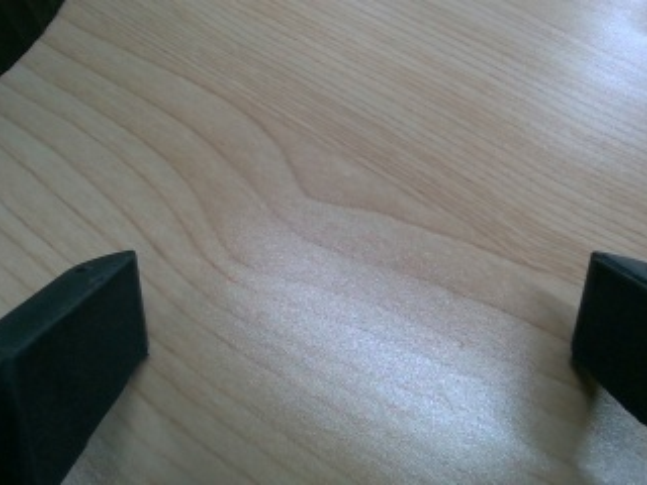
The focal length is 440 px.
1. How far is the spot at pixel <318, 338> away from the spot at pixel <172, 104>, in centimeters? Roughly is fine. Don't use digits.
eight centimetres
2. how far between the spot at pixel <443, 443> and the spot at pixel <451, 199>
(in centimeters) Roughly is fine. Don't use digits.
six centimetres
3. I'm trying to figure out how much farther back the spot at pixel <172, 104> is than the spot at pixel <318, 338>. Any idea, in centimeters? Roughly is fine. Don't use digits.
three centimetres
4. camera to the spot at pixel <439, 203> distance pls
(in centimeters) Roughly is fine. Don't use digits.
eleven centimetres
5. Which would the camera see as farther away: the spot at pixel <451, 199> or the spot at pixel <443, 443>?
the spot at pixel <451, 199>
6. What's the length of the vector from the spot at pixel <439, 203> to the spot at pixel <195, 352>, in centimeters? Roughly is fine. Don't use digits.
seven centimetres
